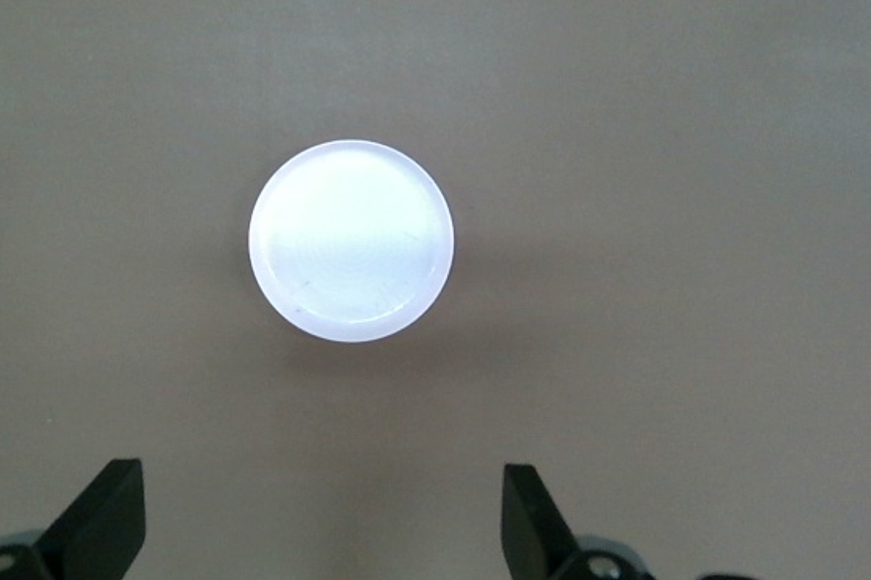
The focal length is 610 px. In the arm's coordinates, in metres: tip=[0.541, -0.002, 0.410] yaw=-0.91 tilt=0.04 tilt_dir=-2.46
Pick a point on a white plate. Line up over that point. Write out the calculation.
White plate: at (353, 225)
Where the gripper would land: (352, 252)
Gap right in the image ≈ 0.000 m
Gap up in the image ≈ 0.025 m
Image right, in the arm's axes = (cos(yaw), sin(yaw)) = (cos(-0.91), sin(-0.91)) = (0.614, -0.790)
Image up, in the arm's axes = (-sin(yaw), cos(yaw)) = (0.790, 0.614)
Move = gap right * image right + gap up * image up = 0.000 * (0.614, -0.790) + 0.025 * (0.790, 0.614) = (0.020, 0.015) m
New position = tip + move = (0.541, -0.002) + (0.020, 0.015) = (0.561, 0.013) m
Length of the move = sqrt(0.020^2 + 0.015^2) = 0.025 m
Lined up before the move (within 0.02 m)? 0.025 >= 0.02, so no
